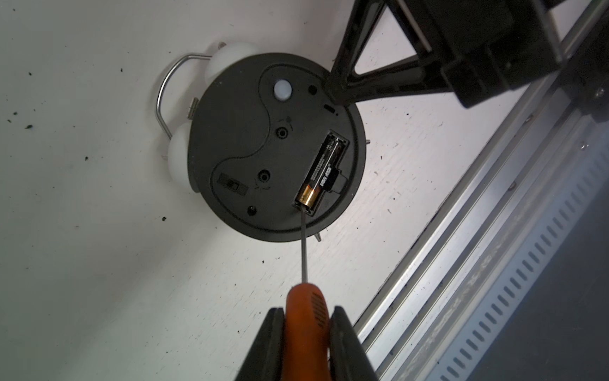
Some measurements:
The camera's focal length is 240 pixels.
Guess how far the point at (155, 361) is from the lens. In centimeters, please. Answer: 20.6 cm.
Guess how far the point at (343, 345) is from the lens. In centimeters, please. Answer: 6.3 cm.
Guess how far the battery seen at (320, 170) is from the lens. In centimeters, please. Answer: 15.5 cm.
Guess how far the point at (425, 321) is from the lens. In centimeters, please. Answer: 23.9 cm.
